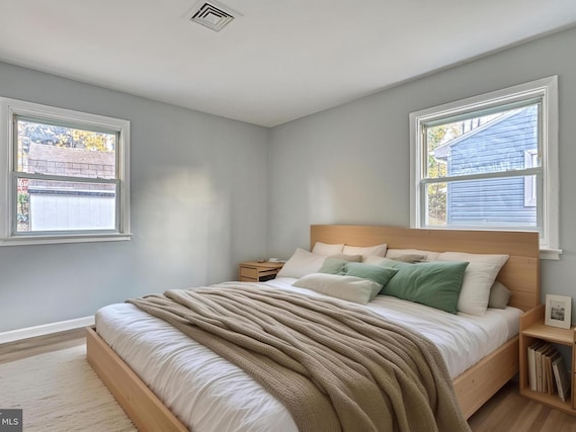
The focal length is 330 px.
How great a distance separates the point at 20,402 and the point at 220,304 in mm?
1307

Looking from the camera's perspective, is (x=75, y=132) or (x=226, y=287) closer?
(x=226, y=287)

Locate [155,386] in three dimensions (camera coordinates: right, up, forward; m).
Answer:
(-0.62, -0.80, 1.53)

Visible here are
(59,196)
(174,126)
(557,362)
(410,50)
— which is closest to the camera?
(557,362)

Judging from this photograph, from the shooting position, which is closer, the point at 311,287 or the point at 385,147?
the point at 311,287

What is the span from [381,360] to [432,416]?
286 millimetres

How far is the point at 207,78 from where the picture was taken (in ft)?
10.4

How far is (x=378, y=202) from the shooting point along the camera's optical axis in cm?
356

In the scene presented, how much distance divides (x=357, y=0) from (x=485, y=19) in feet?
3.02

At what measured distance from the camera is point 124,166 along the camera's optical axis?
349cm

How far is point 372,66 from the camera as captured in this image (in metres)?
2.95

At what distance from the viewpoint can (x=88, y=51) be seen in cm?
262

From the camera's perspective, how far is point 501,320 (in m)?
2.25

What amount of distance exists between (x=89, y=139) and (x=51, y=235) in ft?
3.41

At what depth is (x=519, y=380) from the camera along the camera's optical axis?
2.24m

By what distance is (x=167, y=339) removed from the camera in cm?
171

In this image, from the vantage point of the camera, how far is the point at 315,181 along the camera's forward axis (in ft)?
13.9

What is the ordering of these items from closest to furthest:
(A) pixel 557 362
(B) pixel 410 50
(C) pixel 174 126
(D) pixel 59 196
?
(A) pixel 557 362, (B) pixel 410 50, (D) pixel 59 196, (C) pixel 174 126

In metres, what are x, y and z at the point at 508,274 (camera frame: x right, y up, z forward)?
(1.68, -0.45, 2.58)

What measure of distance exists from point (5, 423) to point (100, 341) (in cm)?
58

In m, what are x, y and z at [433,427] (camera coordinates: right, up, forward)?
(0.59, -0.86, 1.37)

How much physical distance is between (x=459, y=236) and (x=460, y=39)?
1.54 m

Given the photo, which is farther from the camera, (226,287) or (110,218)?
(110,218)
